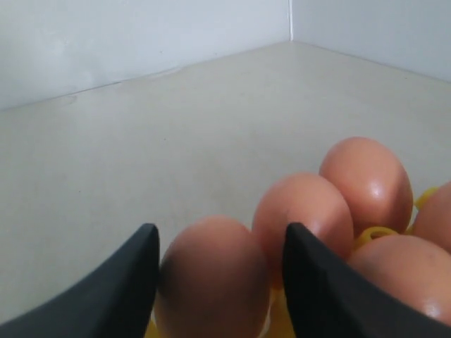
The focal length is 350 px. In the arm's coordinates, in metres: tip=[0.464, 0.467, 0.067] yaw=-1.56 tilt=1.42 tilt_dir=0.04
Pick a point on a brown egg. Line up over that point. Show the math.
Brown egg: at (213, 292)
Going straight down, the gripper lands at: (223, 246)
Error right in the image ≈ -0.002 m
Error up in the image ≈ -0.019 m
Image right, in the arm's axes = (cos(yaw), sin(yaw)) = (cos(-1.56), sin(-1.56)) = (0.011, -1.000)
Image up, in the arm's axes = (-sin(yaw), cos(yaw)) = (1.000, 0.011)
Move = error right × image right + error up × image up = -0.002 × (0.011, -1.000) + (-0.019) × (1.000, 0.011) = (-0.019, 0.002) m
Goal = tip + move = (0.464, 0.467) + (-0.019, 0.002) = (0.445, 0.469) m
Distance to move = √((-0.019)² + 0.002²) = 0.019 m
Lined up before the move (within 0.02 m)? 0.019 < 0.02, so yes
